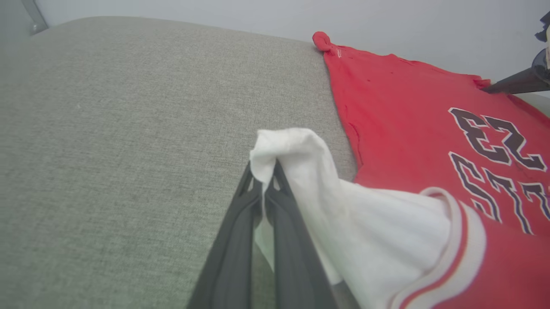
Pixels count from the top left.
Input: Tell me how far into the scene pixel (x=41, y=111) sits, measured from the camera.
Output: 163 millimeters
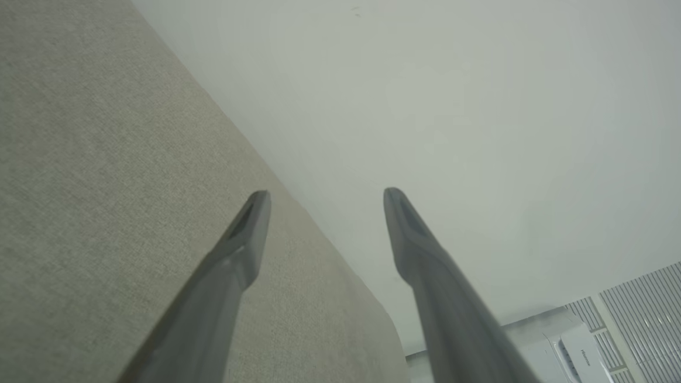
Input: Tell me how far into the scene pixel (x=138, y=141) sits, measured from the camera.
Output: 237 millimeters
